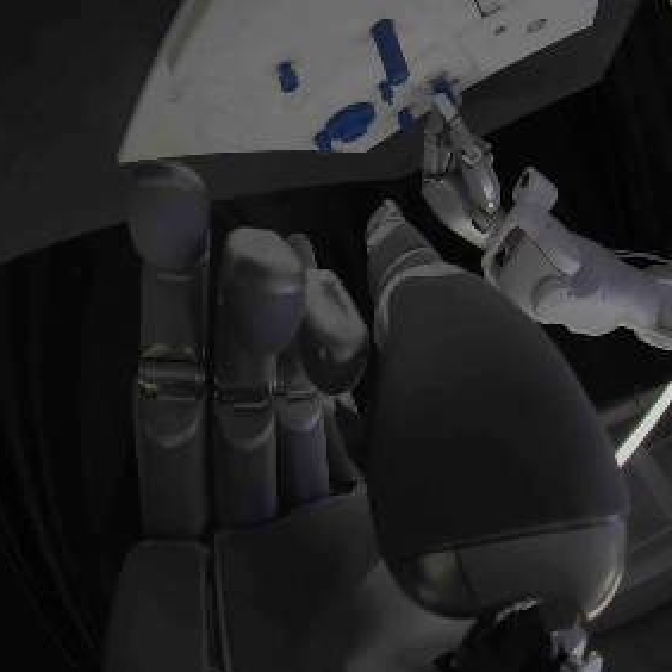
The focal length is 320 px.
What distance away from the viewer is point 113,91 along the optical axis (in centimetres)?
15.8

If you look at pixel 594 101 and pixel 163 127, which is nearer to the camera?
pixel 163 127

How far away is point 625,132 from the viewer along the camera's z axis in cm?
84.6

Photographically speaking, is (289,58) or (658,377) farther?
(658,377)

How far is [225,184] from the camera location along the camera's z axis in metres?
0.391

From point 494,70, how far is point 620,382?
1.307 m

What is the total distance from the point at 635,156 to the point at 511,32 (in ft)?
4.120

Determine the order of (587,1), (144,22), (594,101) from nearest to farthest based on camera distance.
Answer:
1. (144,22)
2. (587,1)
3. (594,101)

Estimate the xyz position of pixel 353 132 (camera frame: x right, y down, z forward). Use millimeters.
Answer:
(18, -190, 342)

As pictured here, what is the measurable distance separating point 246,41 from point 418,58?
18.6 centimetres

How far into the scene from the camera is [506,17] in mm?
201

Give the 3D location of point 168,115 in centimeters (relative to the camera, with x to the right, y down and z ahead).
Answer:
(-13.2, -12.9, 20.3)

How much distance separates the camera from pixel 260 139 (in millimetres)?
311

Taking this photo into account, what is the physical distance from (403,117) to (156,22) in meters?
0.326

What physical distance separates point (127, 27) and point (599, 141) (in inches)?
61.02

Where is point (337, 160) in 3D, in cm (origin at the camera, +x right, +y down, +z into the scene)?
(-0.2, -22.9, 49.2)

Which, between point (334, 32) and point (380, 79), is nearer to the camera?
point (334, 32)

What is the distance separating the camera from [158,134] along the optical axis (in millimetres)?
219

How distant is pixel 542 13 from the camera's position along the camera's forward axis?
0.651ft

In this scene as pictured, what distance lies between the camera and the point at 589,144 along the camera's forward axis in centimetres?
96.7

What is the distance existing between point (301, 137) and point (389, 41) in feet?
0.624

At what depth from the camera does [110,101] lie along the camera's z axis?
0.165m

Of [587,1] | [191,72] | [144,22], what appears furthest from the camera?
[587,1]
